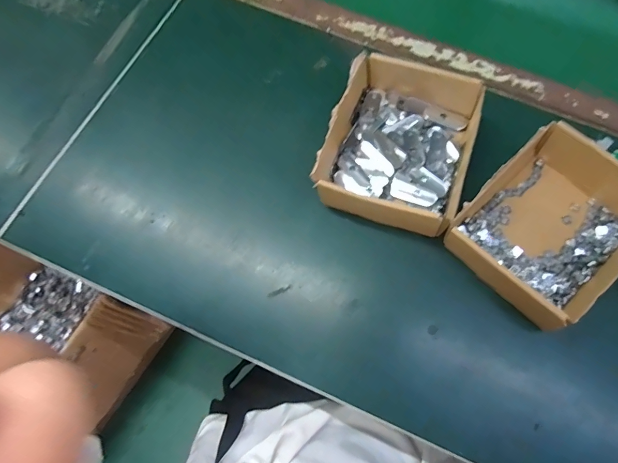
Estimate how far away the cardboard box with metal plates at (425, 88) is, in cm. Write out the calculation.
Endpoints: (418, 63), (375, 222)
Actual span ~ 17.9 cm
Span in pixels = sqrt((418 - 375)**2 + (222 - 63)**2) = 165 px
Focal length ~ 390 px
Distance from the camera = focal length * actual span / span in pixels = 390 * 17.9 / 165 = 42.3 cm
